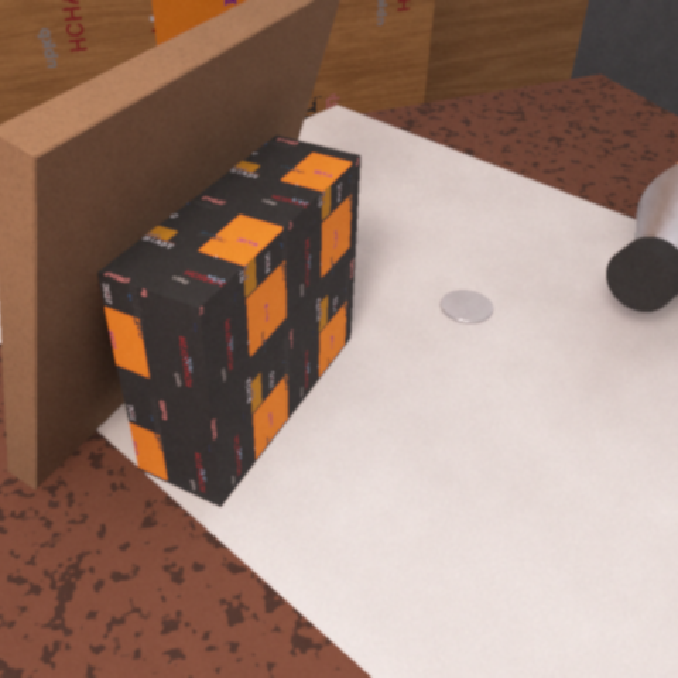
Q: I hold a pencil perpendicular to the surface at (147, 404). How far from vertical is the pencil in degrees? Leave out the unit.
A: 90
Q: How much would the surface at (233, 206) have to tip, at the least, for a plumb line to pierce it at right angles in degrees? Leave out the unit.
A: 0
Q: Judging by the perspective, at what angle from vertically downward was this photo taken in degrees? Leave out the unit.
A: 50
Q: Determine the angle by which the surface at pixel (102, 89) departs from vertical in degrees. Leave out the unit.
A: 73
